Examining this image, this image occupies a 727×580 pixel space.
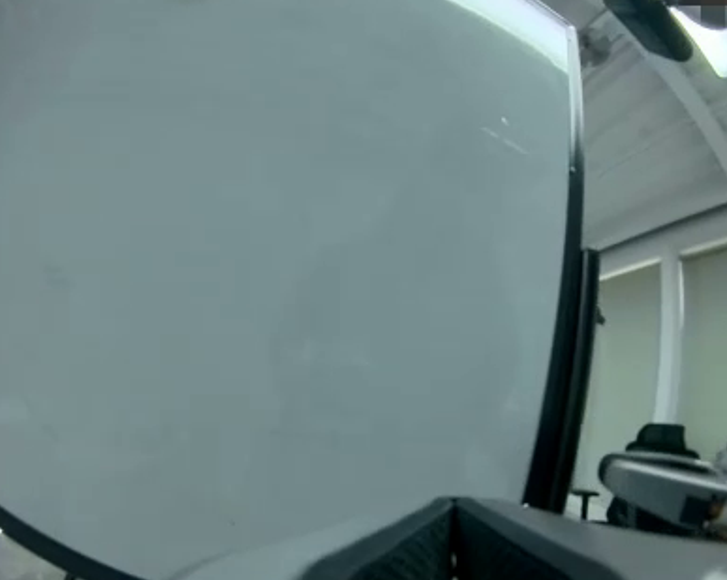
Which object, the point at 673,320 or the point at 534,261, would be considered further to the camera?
the point at 673,320

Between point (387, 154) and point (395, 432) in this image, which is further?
point (387, 154)

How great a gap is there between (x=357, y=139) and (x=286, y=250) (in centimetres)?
8.6

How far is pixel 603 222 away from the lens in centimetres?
191.4

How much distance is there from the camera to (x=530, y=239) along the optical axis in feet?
0.622

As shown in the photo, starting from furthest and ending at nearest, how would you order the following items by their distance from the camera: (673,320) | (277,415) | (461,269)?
1. (673,320)
2. (461,269)
3. (277,415)

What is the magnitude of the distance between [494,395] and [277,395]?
0.417ft

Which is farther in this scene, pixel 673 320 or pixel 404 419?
pixel 673 320

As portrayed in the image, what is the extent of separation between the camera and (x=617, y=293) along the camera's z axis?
1842mm

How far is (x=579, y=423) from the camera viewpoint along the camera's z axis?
0.153 meters

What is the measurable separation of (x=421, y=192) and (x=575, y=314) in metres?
0.149

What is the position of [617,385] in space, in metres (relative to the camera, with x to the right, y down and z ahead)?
(1.935, 0.653, 1.531)

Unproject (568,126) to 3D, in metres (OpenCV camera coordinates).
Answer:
(0.203, -0.192, 0.248)

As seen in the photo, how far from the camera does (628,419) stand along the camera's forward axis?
1.309m

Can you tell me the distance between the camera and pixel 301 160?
169 mm

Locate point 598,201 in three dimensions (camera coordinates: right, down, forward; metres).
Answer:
(1.766, -0.816, 1.781)

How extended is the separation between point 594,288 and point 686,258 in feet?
7.925

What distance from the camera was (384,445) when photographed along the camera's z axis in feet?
0.443

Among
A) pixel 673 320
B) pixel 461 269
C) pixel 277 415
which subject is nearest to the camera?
pixel 277 415

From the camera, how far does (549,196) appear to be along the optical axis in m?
0.207

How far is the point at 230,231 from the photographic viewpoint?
0.152m

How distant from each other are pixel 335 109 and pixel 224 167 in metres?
0.078

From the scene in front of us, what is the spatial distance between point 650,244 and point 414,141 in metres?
2.598
